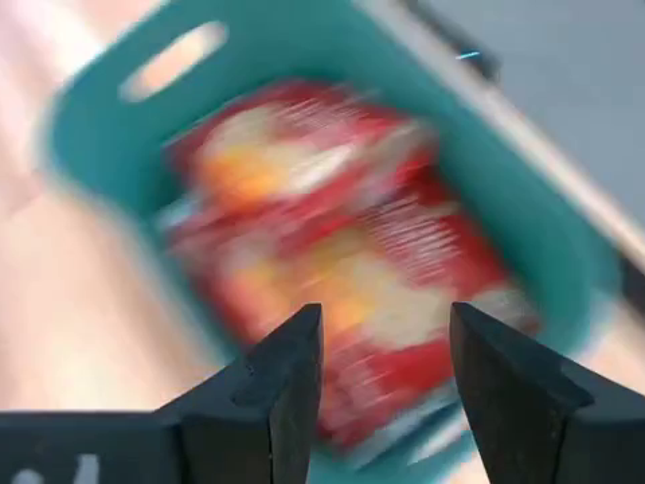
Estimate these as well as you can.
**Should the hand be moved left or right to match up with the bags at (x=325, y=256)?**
left

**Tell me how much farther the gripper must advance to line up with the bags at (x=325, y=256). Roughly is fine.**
about 13 cm

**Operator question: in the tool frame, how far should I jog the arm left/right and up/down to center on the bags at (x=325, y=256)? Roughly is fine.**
left by 2 cm / down by 4 cm

